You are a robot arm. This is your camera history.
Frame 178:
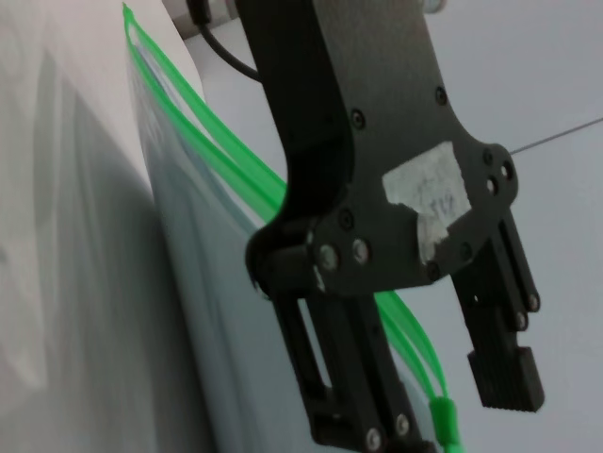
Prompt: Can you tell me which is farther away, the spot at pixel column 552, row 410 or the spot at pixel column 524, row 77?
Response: The spot at pixel column 524, row 77.

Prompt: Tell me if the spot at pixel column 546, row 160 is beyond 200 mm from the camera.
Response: Yes.

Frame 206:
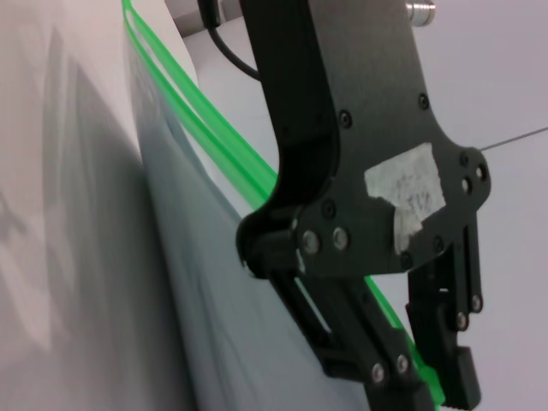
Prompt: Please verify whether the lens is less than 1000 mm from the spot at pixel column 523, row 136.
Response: Yes.

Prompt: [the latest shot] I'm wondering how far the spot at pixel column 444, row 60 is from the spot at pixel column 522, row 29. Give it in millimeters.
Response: About 90 mm.

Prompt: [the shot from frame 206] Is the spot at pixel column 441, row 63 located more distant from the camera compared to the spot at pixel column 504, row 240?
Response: Yes.

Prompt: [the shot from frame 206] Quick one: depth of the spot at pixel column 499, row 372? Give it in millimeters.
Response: About 412 mm.

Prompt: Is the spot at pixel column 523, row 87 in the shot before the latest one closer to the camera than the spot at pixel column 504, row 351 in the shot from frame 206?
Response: No.

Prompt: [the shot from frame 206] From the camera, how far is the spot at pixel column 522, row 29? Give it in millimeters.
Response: About 584 mm.

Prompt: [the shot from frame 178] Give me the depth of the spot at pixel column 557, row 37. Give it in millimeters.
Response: About 570 mm.

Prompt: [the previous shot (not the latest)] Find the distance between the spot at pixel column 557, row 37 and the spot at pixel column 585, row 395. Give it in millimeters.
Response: About 351 mm.

